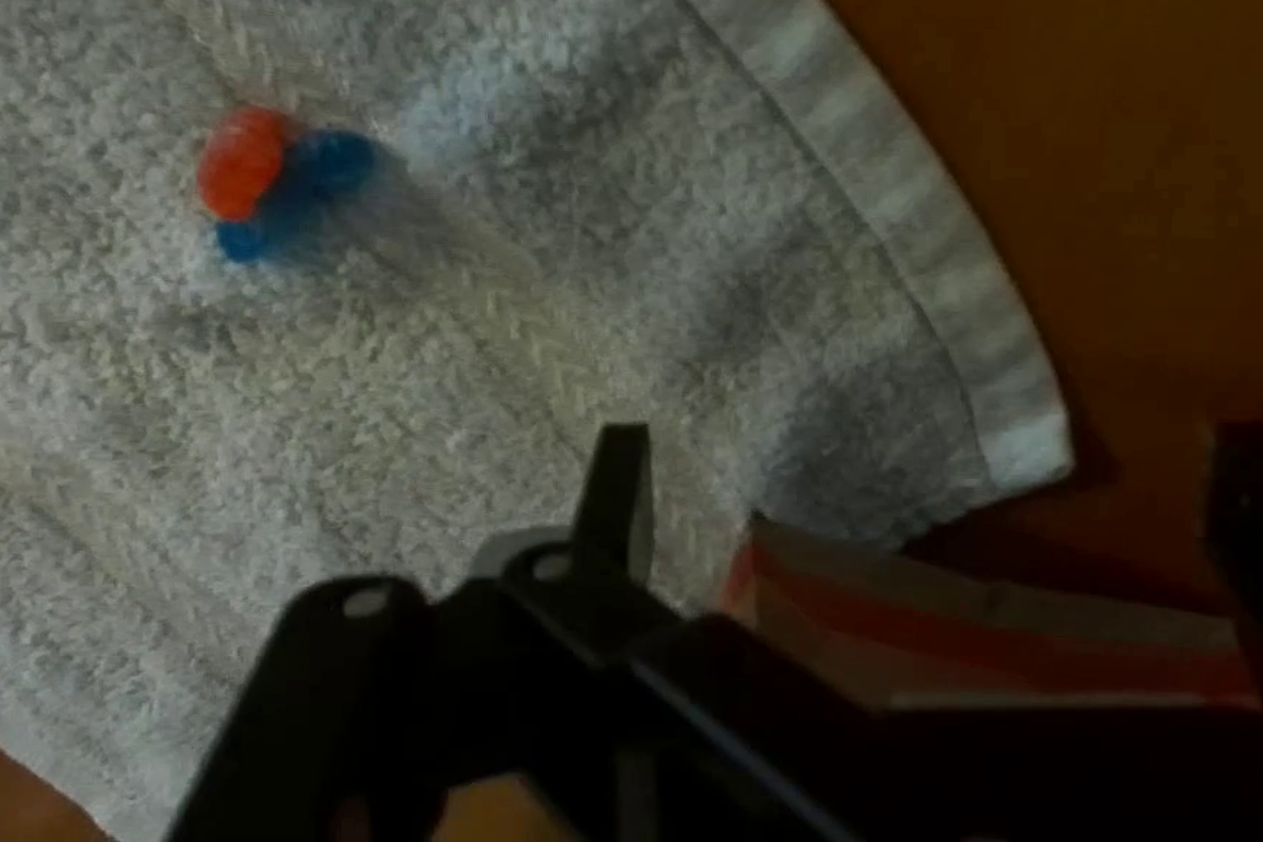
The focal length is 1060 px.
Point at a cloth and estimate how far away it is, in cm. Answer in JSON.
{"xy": [137, 433], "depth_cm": 19.2}
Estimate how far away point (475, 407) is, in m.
0.19
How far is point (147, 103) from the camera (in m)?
0.17
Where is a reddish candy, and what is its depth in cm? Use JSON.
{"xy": [240, 164], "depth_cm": 15.8}
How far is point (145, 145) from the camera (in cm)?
17.0
